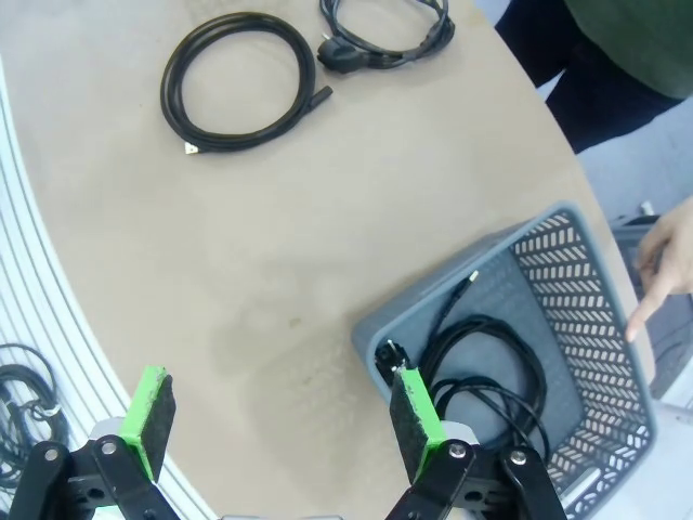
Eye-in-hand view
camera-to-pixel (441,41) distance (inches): 15.7
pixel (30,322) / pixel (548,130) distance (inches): 30.6
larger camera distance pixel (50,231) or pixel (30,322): pixel (30,322)
